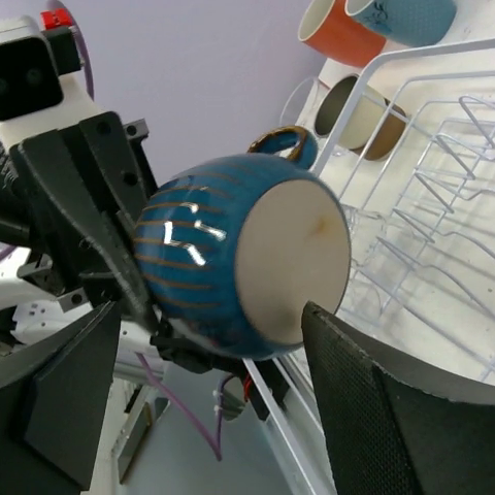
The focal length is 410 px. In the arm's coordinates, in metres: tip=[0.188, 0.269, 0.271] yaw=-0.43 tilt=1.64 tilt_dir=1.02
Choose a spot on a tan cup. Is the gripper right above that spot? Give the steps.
Tan cup: pixel (365, 118)
Spot straight below the gripper: (208, 302)
Gap right in the picture ~ 0.019 m
Gap up in the picture ~ 0.323 m
Picture right, in the arm's axes = (cos(yaw), sin(yaw)) = (cos(-0.43), sin(-0.43)) = (0.909, -0.417)
Picture up, in the arm's axes = (-sin(yaw), cos(yaw)) = (0.417, 0.909)
Move = gap right * picture right + gap up * picture up = 0.019 * (0.909, -0.417) + 0.323 * (0.417, 0.909) = (0.152, 0.286) m
Goal = tip + move = (0.188, 0.269) + (0.152, 0.286) = (0.340, 0.555) m
Length of the move = sqrt(0.152**2 + 0.286**2) = 0.324 m
Lined up (within 0.02 m)? 0.324 >= 0.02, so no
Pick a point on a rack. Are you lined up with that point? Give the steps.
Rack: pixel (443, 289)
Spot straight below the gripper: (208, 302)
Gap right in the picture ~ -0.029 m (as if seen from straight overhead; perspective puts the point's pixel right of the landing spot)
Gap up in the picture ~ 0.140 m
Picture right, in the arm's axes = (cos(yaw), sin(yaw)) = (cos(-0.43), sin(-0.43)) = (0.909, -0.417)
Picture up, in the arm's axes = (-sin(yaw), cos(yaw)) = (0.417, 0.909)
Move = gap right * picture right + gap up * picture up = -0.029 * (0.909, -0.417) + 0.140 * (0.417, 0.909) = (0.032, 0.139) m
Goal = tip + move = (0.188, 0.269) + (0.032, 0.139) = (0.220, 0.408) m
Length of the move = sqrt(0.032**2 + 0.139**2) = 0.143 m
Lined up (within 0.02 m)? 0.143 >= 0.02, so no
